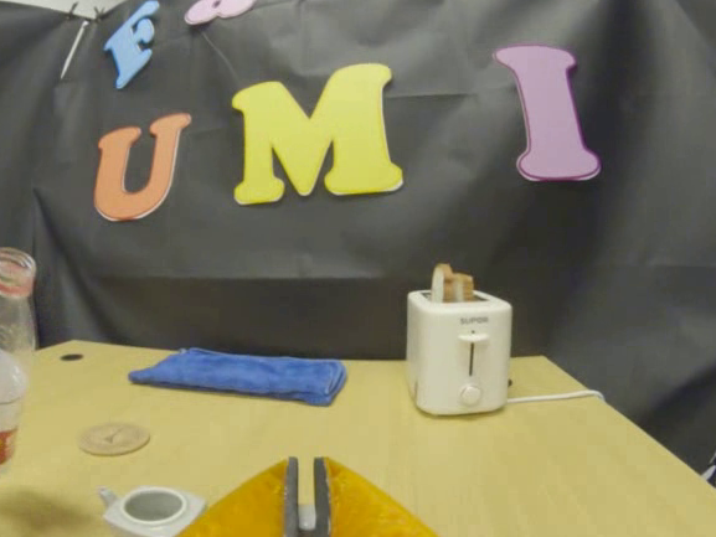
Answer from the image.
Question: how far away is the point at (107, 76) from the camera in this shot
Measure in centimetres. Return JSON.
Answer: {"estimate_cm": 93.3}

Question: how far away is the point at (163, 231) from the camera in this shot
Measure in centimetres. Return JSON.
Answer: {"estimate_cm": 82.0}

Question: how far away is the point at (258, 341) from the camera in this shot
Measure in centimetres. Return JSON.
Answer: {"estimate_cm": 76.7}

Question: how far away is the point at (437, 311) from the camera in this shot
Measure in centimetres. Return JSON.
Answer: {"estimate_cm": 46.6}

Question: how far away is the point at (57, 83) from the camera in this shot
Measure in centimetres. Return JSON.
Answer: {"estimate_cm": 96.9}

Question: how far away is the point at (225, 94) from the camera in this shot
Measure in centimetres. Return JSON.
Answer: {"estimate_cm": 81.2}

